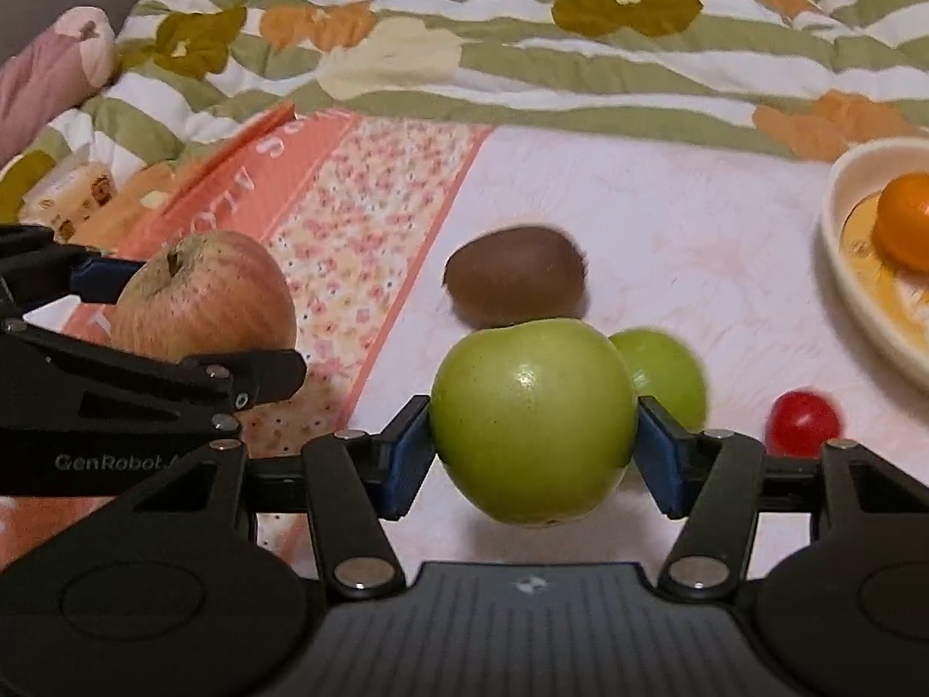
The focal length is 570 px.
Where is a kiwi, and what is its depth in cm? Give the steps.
Location: (514, 276)
Edges: (444, 284), (585, 267)
Size in the image = √((585 - 444)² + (284 - 267)²) = 142 px
Physical size ≈ 6.6 cm
Distance = focal length × physical size / size in the image = 570 × 6.6 / 142 = 26.5 cm
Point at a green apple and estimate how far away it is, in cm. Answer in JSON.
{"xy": [535, 408], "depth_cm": 11.5}
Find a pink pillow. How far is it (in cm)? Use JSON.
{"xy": [69, 59], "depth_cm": 69.3}
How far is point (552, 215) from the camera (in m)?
0.324
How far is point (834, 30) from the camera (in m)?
0.780
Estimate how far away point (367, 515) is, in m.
0.071
